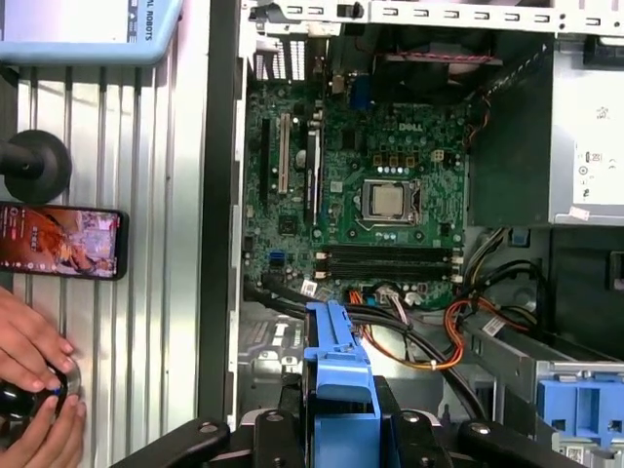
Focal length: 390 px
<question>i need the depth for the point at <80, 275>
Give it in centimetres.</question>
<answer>42.8 cm</answer>
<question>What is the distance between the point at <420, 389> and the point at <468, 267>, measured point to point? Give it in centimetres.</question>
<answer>15.3 cm</answer>
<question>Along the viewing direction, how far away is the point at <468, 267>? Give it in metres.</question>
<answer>0.426 m</answer>
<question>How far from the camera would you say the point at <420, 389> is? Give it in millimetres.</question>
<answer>447 mm</answer>
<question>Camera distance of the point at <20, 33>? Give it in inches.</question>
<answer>16.0 in</answer>
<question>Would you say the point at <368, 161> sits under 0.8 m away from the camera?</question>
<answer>yes</answer>
